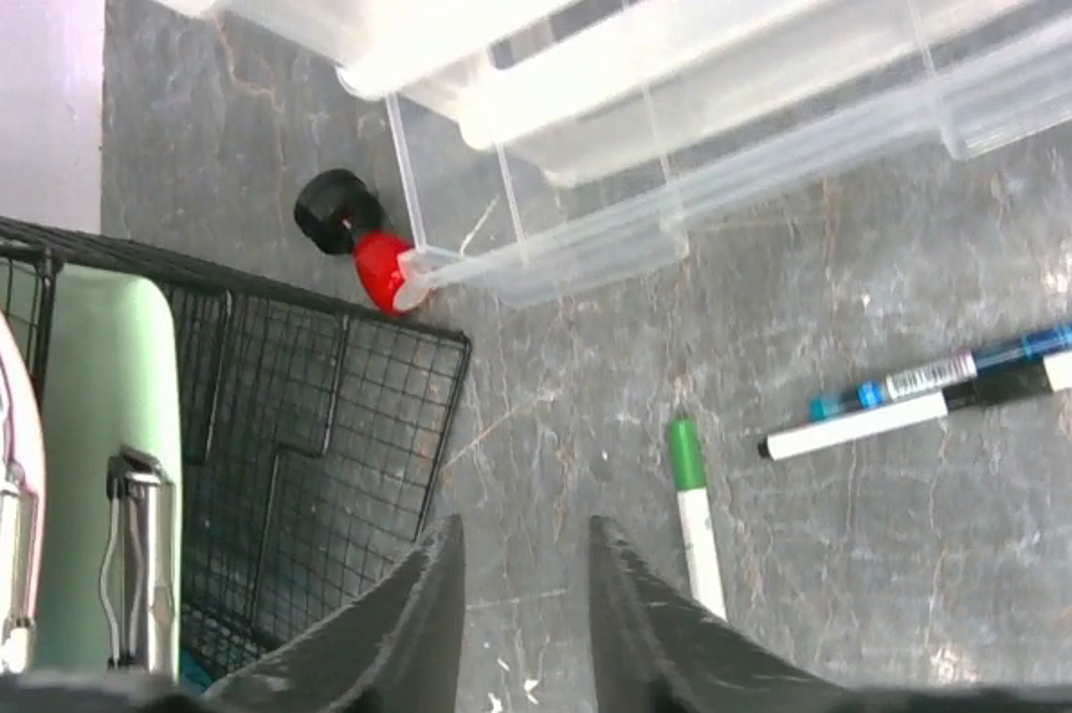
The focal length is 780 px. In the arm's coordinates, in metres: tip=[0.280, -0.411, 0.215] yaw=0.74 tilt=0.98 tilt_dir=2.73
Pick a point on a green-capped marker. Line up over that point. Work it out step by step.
Green-capped marker: at (685, 449)
Spot straight below the gripper: (786, 470)
Error right in the image ≈ -0.041 m
Error up in the image ≈ 0.008 m
Image right, in the arm's axes = (cos(yaw), sin(yaw)) = (cos(0.74), sin(0.74)) = (0.738, 0.674)
Image up, in the arm's axes = (-sin(yaw), cos(yaw)) = (-0.674, 0.738)
Move = error right × image right + error up × image up = -0.041 × (0.738, 0.674) + 0.008 × (-0.674, 0.738) = (-0.036, -0.022) m
Goal = tip + move = (0.280, -0.411) + (-0.036, -0.022) = (0.244, -0.433) m
Length of the move = √((-0.036)² + (-0.022)²) = 0.042 m
Lined up before the move (within 0.02 m)? 0.042 ≥ 0.02, so no
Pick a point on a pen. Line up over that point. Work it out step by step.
Pen: at (1026, 379)
Spot straight below the gripper: (786, 470)
Error right in the image ≈ 0.084 m
Error up in the image ≈ 0.034 m
Image right, in the arm's axes = (cos(yaw), sin(yaw)) = (cos(0.74), sin(0.74)) = (0.738, 0.674)
Image up, in the arm's axes = (-sin(yaw), cos(yaw)) = (-0.674, 0.738)
Move = error right × image right + error up × image up = 0.084 × (0.738, 0.674) + 0.034 × (-0.674, 0.738) = (0.039, 0.082) m
Goal = tip + move = (0.280, -0.411) + (0.039, 0.082) = (0.319, -0.329) m
Length of the move = √(0.039² + 0.082²) = 0.091 m
Lined up before the move (within 0.02 m)? 0.091 ≥ 0.02, so no
